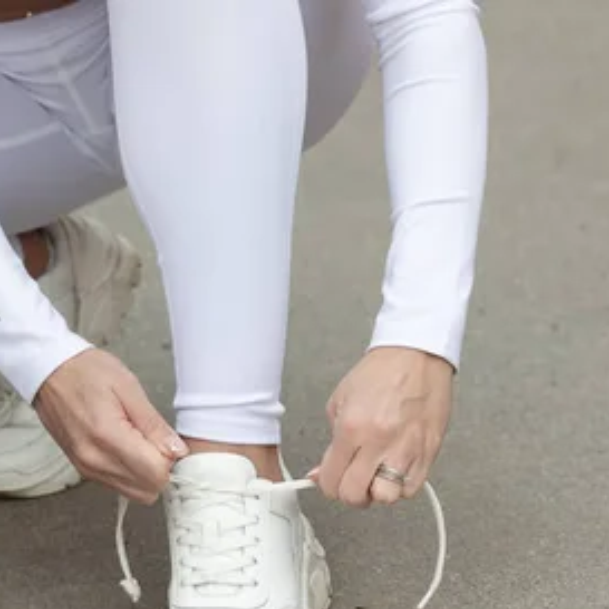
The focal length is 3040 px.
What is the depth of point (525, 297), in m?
2.59
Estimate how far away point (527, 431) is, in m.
2.35
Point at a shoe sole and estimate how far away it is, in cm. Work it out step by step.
Pixel: (61, 465)
Edge pixels: (1, 498), (139, 253)
Apparent size = √((139 - 1)² + (498 - 253)²) = 281 px
Actual size ≈ 21.5 cm
Distance = focal length × actual size / apparent size = 3040 × 21.5 / 281 = 232.6 cm
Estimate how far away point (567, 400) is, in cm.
239.8
